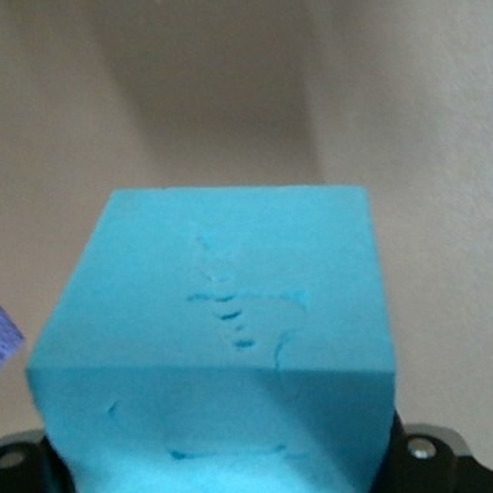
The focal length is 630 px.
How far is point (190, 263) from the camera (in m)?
0.121
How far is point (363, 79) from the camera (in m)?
0.228
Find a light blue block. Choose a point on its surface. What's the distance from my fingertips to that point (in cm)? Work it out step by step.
Where the fingertips would meet: pixel (239, 384), depth ≈ 16.4 cm
Light blue block: pixel (209, 368), depth ≈ 9.9 cm
Forward = object depth - fingertip depth = 9.9 - 16.4 = -6.5 cm
Right of the fingertips ≈ 0.0 cm
Down from the fingertips ≈ -2.6 cm
Distance = sqrt(forward^2 + right^2 + down^2) = sqrt((-6.5)^2 + 0.0^2 + (-2.6)^2) = 7.0 cm
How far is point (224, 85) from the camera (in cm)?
23.8
